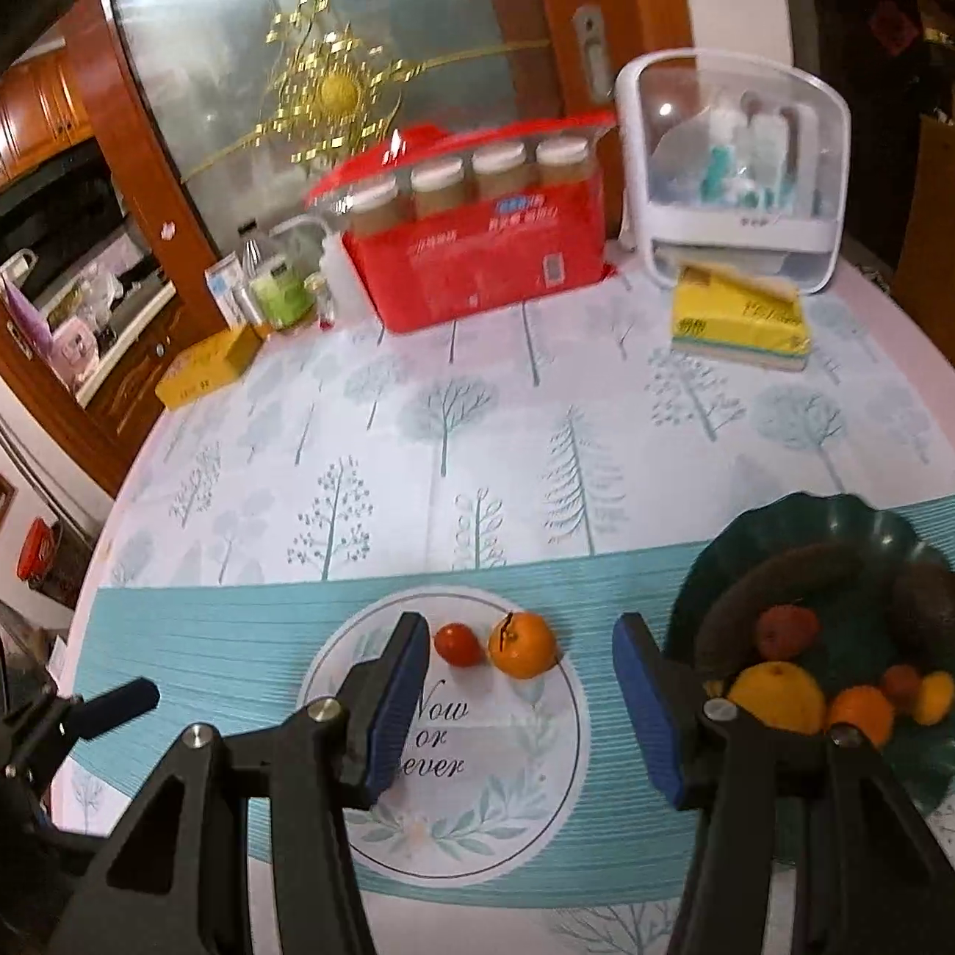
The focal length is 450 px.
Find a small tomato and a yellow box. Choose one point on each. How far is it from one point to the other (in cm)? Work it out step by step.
Small tomato: pixel (458, 645), depth ~ 25.8 cm
Yellow box: pixel (206, 364), depth ~ 52.3 cm
Difference in the image plane ~ 51.9 cm
Depth difference = 52.3 - 25.8 = 26.5 cm
Total distance = sqrt(difference in the image plane**2 + depth difference**2) = sqrt(51.9**2 + 26.5**2) = 58.3 cm
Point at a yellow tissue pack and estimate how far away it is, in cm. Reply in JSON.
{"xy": [739, 319], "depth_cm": 34.5}
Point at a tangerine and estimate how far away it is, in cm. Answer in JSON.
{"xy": [522, 645], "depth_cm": 24.1}
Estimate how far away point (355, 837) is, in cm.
21.2
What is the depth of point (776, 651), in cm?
19.8
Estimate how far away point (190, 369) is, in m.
0.53
